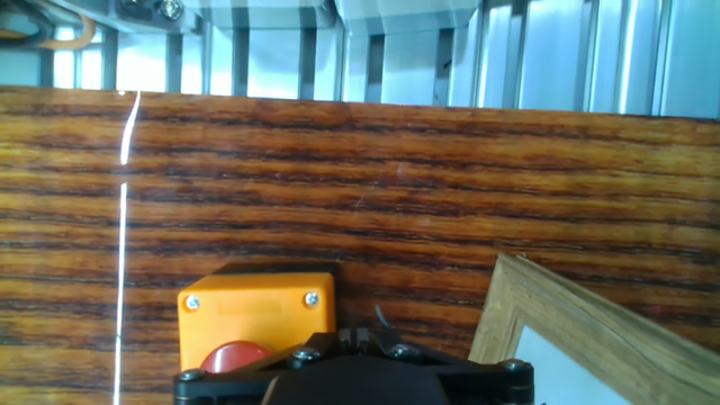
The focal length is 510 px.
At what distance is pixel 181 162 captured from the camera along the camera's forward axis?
301 millimetres

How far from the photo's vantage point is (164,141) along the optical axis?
301 mm

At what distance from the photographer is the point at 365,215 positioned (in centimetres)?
29.7

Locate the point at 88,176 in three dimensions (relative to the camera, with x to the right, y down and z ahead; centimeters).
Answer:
(-16.4, -1.3, 30.5)

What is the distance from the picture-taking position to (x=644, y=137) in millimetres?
284

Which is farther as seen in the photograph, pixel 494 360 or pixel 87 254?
pixel 87 254

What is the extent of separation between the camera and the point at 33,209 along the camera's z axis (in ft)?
1.01

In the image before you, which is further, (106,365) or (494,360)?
(106,365)

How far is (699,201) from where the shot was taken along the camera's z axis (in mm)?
285

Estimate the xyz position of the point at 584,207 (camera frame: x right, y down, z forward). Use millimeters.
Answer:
(125, 5, 289)

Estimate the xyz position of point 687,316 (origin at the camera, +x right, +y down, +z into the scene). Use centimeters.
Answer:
(18.4, 6.7, 28.9)

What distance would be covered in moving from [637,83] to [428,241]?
14.5 cm

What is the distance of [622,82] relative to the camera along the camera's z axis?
284mm

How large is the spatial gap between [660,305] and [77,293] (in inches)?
13.52

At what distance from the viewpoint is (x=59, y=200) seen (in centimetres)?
30.7

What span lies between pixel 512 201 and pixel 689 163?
98mm

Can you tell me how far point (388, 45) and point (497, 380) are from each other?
213 mm

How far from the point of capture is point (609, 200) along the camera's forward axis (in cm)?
28.8

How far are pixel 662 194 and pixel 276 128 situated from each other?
0.727 feet

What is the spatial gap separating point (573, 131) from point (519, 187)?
4.3 cm
